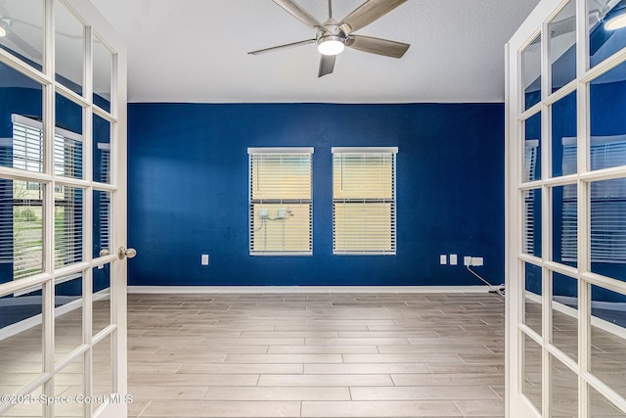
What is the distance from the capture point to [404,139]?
4359 millimetres

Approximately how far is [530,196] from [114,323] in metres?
1.83

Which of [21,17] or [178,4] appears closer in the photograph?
[21,17]

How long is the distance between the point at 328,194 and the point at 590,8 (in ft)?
11.1

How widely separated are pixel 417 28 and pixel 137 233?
390 centimetres

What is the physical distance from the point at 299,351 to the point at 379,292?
1.93 m

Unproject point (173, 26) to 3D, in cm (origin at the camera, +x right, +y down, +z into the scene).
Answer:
(-123, -160, 301)

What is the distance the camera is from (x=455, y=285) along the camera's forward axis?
4312 mm

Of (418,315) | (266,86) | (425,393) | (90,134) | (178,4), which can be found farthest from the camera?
(266,86)

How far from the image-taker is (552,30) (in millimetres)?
1258

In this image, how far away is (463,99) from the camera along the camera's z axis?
4285 millimetres

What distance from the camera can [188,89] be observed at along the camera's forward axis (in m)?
4.06

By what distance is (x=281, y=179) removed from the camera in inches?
171

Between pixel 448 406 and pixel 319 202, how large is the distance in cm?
283

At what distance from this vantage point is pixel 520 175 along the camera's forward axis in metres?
1.48

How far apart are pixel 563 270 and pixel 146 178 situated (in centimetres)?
439

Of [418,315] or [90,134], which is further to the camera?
[418,315]

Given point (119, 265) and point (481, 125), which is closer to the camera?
point (119, 265)

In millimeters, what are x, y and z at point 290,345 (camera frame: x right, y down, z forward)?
(-179, 1059, 2666)

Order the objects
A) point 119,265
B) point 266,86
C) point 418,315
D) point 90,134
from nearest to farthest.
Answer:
point 90,134 → point 119,265 → point 418,315 → point 266,86

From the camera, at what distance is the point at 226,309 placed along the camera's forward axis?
3.59m

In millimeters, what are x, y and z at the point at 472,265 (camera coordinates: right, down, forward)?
(2025, 718, 4332)

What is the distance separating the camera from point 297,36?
3105 millimetres
